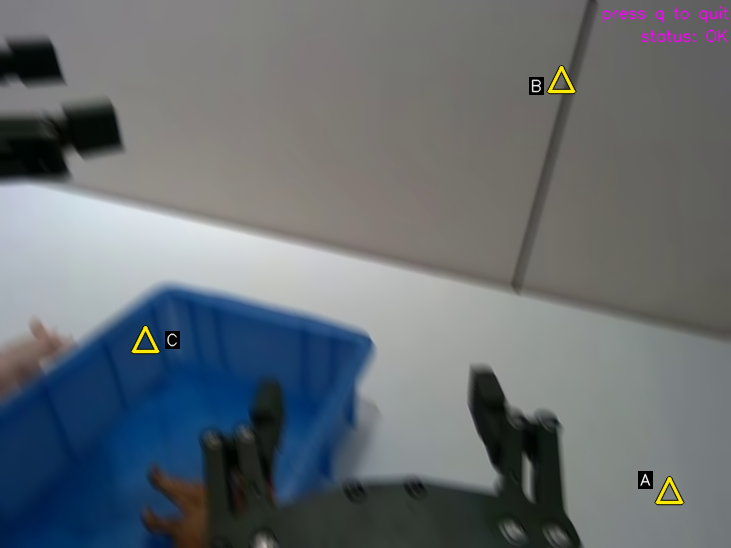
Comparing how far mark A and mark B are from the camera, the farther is mark B.
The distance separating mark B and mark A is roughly 34.9 cm.
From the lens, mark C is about 33.8 cm away.
